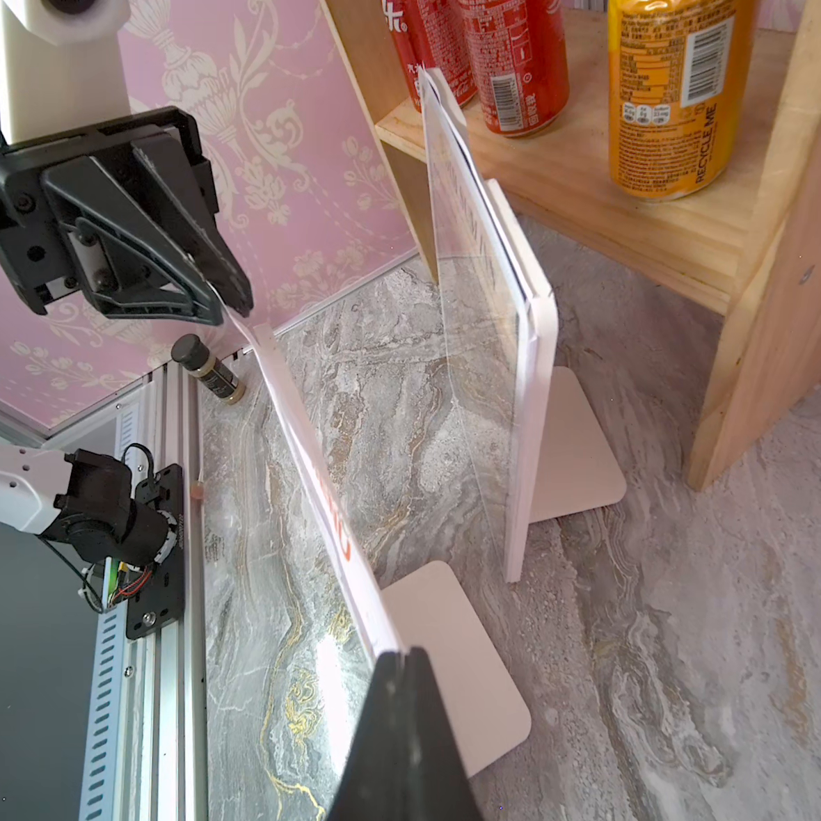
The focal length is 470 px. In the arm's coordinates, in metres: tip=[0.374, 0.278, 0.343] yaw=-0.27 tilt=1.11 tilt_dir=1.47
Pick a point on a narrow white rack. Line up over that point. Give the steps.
Narrow white rack: at (458, 650)
Going straight down, the gripper lands at: (538, 742)
Error right in the picture ≈ -0.056 m
Error up in the picture ≈ 0.062 m
Picture right, in the arm's axes = (cos(yaw), sin(yaw)) = (cos(-0.27), sin(-0.27)) = (0.964, -0.267)
Picture up, in the arm's axes = (-sin(yaw), cos(yaw)) = (0.267, 0.964)
Move = error right · picture right + error up · picture up = -0.056 · (0.964, -0.267) + 0.062 · (0.267, 0.964) = (-0.037, 0.075) m
Target = tip + move = (0.374, 0.278) + (-0.037, 0.075) = (0.337, 0.353) m
Length of the move = √((-0.037)² + 0.075²) = 0.084 m
Lined up already (within 0.02 m)? 0.084 ≥ 0.02, so no
